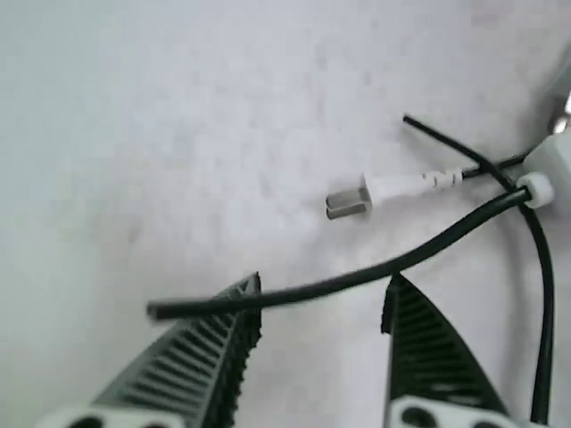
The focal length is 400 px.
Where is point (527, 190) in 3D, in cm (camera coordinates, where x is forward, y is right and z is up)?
(14.5, 8.6, 0.9)

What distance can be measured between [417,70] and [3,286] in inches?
8.61

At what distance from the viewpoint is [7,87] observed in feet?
0.758

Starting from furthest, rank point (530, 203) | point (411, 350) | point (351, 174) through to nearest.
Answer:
point (351, 174)
point (530, 203)
point (411, 350)

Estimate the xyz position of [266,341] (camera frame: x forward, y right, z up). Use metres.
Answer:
(0.160, -0.008, -0.050)

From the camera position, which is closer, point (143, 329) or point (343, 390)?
point (343, 390)

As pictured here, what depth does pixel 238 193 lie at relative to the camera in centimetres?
18.0

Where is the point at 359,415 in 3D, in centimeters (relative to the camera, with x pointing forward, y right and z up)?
(14.6, 2.6, -7.2)

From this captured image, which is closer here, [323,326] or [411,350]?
[411,350]

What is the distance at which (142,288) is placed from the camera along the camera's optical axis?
0.587ft

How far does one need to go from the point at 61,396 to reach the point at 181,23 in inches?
7.38

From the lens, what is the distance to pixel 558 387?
0.133 m

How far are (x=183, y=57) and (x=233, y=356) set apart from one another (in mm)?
164

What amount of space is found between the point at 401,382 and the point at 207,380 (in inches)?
1.61

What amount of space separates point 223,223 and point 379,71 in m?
0.096

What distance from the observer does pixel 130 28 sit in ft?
0.721

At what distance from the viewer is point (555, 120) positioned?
15.6 cm

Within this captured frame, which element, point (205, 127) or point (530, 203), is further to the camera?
point (205, 127)

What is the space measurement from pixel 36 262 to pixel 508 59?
0.760ft

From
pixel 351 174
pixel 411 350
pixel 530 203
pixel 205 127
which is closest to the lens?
pixel 411 350

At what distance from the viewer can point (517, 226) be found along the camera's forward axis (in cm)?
15.0

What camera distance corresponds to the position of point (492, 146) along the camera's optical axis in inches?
6.27

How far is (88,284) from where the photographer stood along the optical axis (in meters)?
0.186
